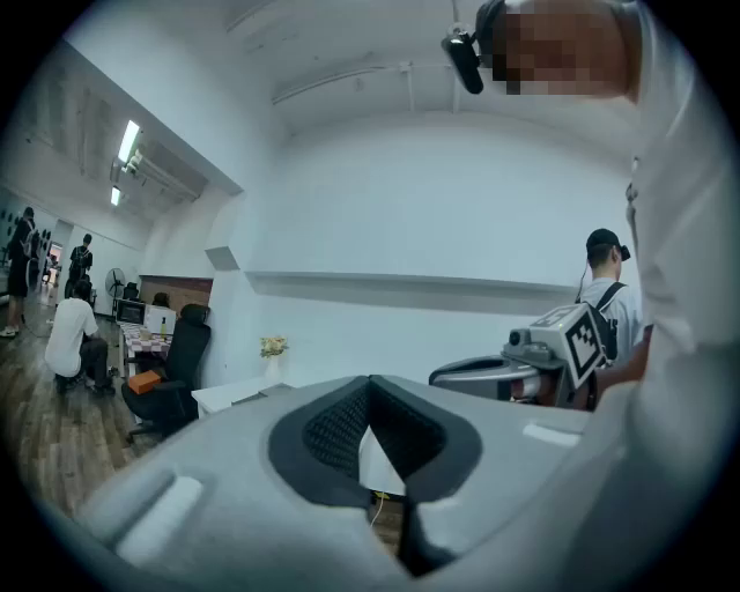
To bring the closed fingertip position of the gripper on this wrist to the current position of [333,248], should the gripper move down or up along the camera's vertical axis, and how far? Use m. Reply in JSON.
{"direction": "up", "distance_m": 0.336}

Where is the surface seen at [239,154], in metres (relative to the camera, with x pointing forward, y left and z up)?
(1.001, 1.074, 1.162)

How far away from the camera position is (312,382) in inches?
41.28

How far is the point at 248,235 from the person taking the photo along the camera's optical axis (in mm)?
1178

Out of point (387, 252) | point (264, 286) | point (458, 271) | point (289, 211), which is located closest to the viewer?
point (458, 271)

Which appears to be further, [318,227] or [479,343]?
[318,227]

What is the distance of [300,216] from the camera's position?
114.1 cm

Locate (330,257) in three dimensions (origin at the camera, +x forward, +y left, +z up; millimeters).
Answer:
(1010, 238, 224)

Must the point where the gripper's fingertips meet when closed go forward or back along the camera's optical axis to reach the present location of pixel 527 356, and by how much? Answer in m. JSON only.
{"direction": "forward", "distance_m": 0.036}

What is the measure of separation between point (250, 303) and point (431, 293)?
4.476 ft

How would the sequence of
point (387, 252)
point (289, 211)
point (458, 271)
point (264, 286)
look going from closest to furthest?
point (458, 271)
point (387, 252)
point (289, 211)
point (264, 286)

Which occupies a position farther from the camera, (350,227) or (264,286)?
(264,286)

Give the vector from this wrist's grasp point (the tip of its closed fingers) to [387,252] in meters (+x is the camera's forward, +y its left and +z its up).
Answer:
(0.823, -0.089, 0.284)

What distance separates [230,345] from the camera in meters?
1.078

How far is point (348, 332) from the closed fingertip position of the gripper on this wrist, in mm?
980

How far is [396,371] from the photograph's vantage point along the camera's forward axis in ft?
3.124

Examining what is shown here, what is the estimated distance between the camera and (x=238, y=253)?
3.681ft

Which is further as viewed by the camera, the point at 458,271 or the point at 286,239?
the point at 286,239

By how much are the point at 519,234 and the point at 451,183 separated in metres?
0.515

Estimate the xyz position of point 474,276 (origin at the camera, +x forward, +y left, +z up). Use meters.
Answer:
(0.806, -0.530, 0.091)

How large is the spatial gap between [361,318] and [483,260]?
76.7 centimetres

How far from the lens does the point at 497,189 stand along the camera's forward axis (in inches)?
33.75

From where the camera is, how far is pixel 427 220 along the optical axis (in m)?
0.920

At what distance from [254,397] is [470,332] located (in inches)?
46.55

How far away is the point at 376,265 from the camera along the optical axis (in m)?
0.934

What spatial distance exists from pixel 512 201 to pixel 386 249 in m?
0.859

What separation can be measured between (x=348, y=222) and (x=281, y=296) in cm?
73.6
